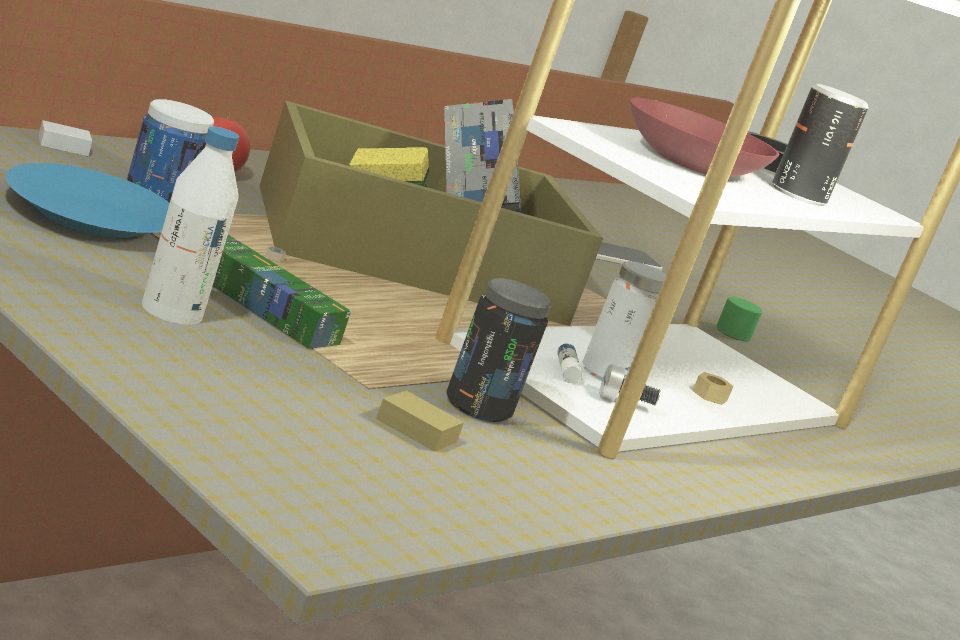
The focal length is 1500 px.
[request] Checking: how far is the jar at [499, 350] from my camera right now, in feet? Digits only.
[reply] 4.8
[request] The bolt at [615, 382] is how far from the camera, in feet? Digits only.
[reply] 5.3
[request] Using depth, how far is the sponge at [394, 163] from the bolt at [615, 382], in feet? Digits only.
[reply] 1.4
[request] ok so the block at [420, 420] and the sponge at [394, 163], which one is further away from the camera in this shot
[reply] sponge
[request] The point at [677, 119] closer than 2.5 ft to the lens? (yes/no)
[reply] No
[request] Range to the point at [638, 349], in feet? Digits only.
[reply] 4.9
[request] Looking at this photo, is the point at [524, 279] farther from the camera than the point at [472, 346]? (yes/no)
[reply] Yes
[request] Tell me the distance from the viewpoint to the point at [437, 409]. Use feet. Digits only.
[reply] 4.7
